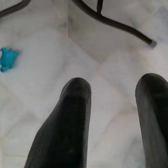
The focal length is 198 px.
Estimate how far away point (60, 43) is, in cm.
74.9
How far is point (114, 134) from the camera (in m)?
0.66
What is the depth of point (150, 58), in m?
0.71
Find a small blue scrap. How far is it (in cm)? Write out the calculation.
Location: (7, 58)
Opposite edges: (3, 71), (11, 48)
Span in the image = sqrt((11 - 3)**2 + (71 - 48)**2) = 24 px
Physical span ~ 9.5 cm
Distance = focal length * physical span / span in the image = 198 * 9.5 / 24 = 78.4 cm
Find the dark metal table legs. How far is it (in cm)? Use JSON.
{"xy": [86, 7], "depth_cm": 55.5}
